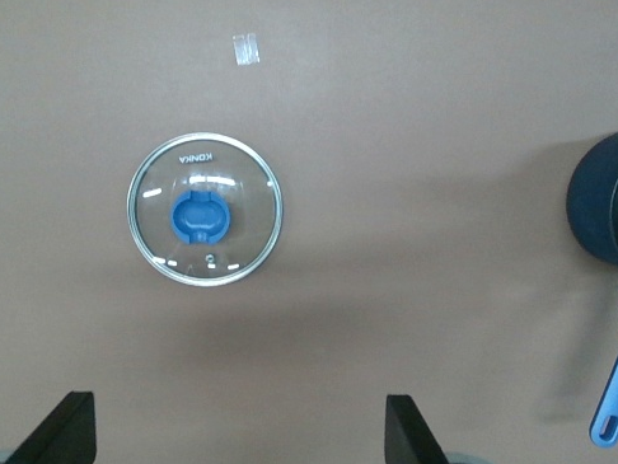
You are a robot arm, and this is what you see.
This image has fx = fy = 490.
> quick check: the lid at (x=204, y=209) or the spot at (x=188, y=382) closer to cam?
The lid at (x=204, y=209)
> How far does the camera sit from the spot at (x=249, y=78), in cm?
52.5 centimetres
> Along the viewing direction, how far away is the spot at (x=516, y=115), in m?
0.556 metres
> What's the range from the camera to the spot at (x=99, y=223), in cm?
53.9 centimetres
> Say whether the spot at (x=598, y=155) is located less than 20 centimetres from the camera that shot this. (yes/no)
No
